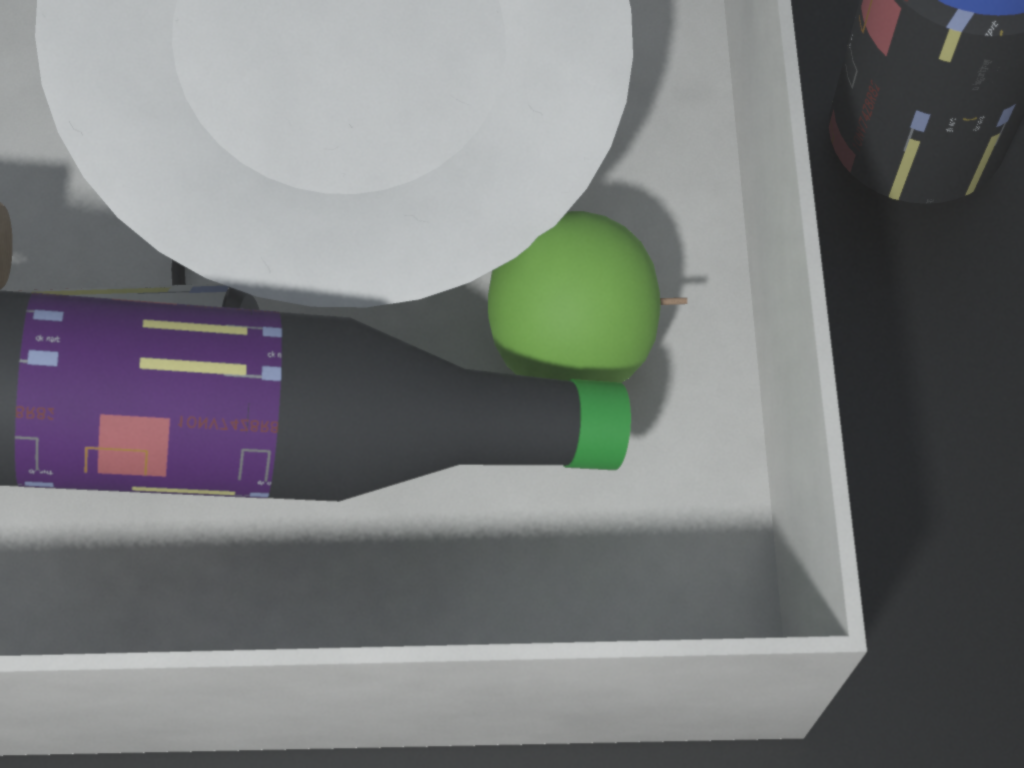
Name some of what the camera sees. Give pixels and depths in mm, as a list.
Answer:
- bottle (266,404): 434 mm

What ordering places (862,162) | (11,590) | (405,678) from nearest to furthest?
(405,678) < (11,590) < (862,162)

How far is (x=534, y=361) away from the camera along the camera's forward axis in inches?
19.95

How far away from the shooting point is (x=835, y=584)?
0.406 m

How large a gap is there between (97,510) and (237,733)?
0.113 metres

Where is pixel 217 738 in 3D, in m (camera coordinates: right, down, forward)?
(-0.098, 0.119, 0.483)

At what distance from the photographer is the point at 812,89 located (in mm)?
609

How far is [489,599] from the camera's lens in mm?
518

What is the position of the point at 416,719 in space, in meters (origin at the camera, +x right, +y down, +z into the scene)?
(-0.030, 0.107, 0.460)

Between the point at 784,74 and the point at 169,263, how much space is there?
258 millimetres

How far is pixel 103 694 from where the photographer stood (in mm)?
422

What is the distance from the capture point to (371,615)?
51.8 centimetres

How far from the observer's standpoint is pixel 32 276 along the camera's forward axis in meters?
0.582

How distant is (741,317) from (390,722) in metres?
0.210

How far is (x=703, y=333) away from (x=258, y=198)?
17.7 cm

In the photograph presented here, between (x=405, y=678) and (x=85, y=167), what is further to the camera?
(x=85, y=167)

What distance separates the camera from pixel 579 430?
473 millimetres
